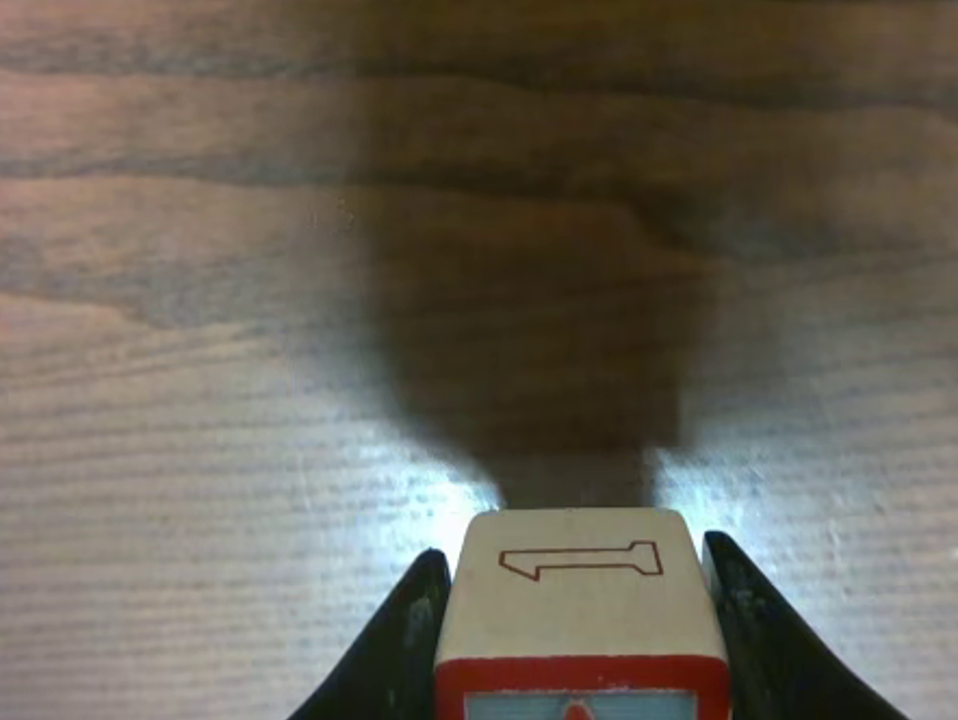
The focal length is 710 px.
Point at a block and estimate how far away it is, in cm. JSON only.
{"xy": [579, 658], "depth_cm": 7.3}
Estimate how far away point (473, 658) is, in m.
0.073
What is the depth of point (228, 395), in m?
0.112
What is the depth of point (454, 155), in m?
0.100
